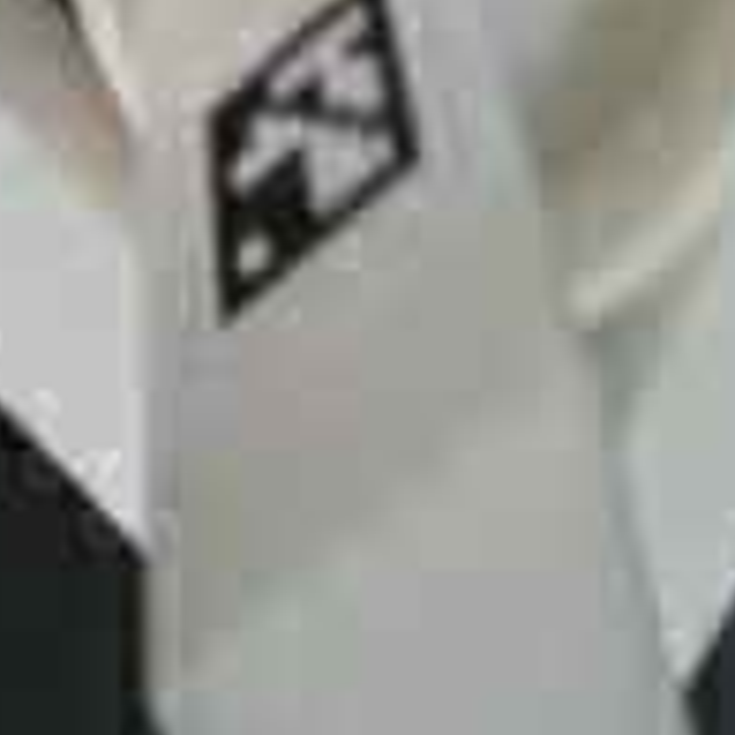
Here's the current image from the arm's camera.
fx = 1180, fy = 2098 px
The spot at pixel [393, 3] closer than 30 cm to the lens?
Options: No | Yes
Yes
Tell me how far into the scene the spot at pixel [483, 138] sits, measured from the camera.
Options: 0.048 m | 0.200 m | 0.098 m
0.098 m
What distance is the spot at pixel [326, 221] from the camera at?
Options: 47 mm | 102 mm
102 mm
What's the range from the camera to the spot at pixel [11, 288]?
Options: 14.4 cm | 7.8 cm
14.4 cm
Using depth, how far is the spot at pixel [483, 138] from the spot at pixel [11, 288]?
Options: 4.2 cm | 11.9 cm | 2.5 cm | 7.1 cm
7.1 cm
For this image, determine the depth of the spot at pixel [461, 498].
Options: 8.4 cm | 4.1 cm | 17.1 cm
8.4 cm
